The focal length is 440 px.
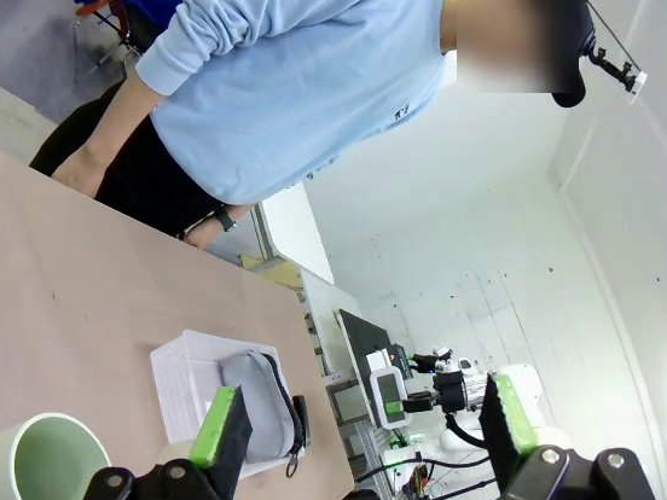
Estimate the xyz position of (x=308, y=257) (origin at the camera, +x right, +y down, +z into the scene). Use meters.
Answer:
(-0.086, 0.027, 1.510)

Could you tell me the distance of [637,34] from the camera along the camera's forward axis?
5.776 feet

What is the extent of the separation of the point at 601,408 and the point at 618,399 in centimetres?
14.5

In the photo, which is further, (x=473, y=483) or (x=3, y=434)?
(x=473, y=483)

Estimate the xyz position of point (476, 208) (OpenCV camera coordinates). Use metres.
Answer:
(1.133, -0.333, 3.334)

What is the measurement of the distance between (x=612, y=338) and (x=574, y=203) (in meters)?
1.08

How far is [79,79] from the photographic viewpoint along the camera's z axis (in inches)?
74.33

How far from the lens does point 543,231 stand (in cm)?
310.2

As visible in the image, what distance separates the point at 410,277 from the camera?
3313 millimetres

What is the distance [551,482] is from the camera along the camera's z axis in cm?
8.2

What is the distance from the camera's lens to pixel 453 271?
3227mm

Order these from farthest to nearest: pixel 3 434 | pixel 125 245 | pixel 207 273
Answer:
1. pixel 207 273
2. pixel 125 245
3. pixel 3 434

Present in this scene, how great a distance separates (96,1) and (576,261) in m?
3.52

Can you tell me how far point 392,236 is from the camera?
11.374 ft

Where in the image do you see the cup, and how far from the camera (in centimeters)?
(24, 475), 27.2 centimeters

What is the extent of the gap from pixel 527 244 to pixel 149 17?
295.9cm

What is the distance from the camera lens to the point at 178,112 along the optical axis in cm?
65.4

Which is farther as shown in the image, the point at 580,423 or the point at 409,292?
the point at 409,292
